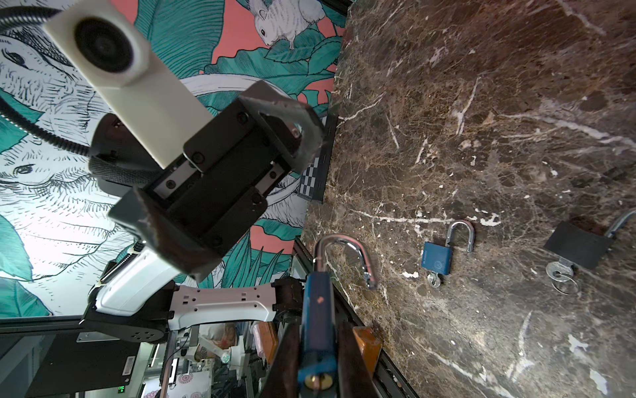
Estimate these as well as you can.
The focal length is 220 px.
Of pixel (566, 277) and pixel (387, 233), the one nearer the lens is pixel (566, 277).
From the lens, pixel (505, 62) is about 10.5 inches away.
Of pixel (112, 354) and pixel (150, 116), the camera is farther from pixel (112, 354).
